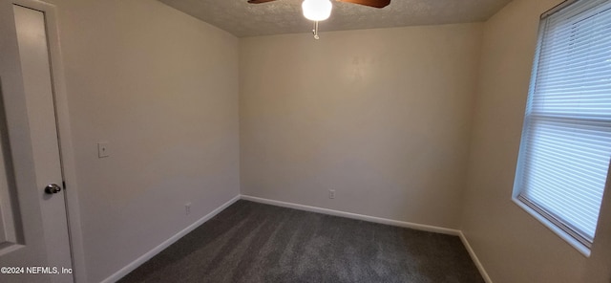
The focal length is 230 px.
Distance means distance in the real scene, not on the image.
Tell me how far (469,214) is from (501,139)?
0.99m

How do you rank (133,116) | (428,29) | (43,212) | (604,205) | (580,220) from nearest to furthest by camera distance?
(604,205)
(580,220)
(43,212)
(133,116)
(428,29)

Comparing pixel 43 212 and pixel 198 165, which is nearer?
pixel 43 212

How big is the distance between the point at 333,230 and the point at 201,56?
2530mm

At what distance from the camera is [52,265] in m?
1.53

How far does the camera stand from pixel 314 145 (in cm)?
314

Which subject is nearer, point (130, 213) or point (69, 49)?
point (69, 49)

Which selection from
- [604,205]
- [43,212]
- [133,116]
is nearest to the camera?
[604,205]

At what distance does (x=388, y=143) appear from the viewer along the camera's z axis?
283 cm

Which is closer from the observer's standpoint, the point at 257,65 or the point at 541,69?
the point at 541,69

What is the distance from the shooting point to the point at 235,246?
2.42 meters

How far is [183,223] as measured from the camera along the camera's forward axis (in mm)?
2609

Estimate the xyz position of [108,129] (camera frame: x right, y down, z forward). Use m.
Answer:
(-1.52, -0.09, 1.80)

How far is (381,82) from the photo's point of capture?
274cm

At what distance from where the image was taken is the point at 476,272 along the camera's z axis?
2.11 m

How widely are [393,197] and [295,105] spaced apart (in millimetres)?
1718

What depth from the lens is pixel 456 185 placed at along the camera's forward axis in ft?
8.77

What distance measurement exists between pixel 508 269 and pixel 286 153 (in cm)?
247

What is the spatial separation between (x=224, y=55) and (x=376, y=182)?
2.52 meters

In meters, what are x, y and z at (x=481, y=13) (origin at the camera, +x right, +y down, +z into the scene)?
(1.64, -1.19, 2.18)

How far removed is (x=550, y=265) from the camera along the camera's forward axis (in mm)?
1313

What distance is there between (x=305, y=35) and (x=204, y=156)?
195 cm

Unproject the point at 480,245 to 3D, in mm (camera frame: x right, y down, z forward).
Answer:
(1622, 959, 2162)
